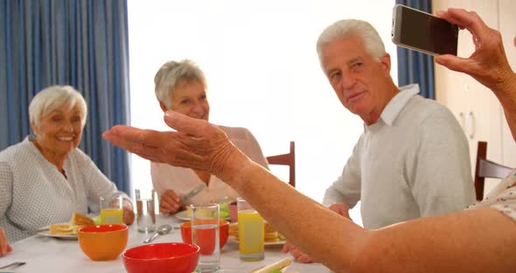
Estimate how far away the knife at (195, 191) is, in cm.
212.3
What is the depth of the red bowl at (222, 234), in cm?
127.0
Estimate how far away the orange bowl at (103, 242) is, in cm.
123.1
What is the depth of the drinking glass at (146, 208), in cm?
161.9
